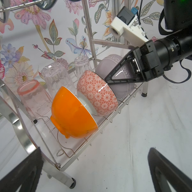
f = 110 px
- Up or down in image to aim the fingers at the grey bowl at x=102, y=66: up
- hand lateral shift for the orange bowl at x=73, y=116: left by 39mm
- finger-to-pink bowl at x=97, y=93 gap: 135mm
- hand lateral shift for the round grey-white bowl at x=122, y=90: right by 69mm
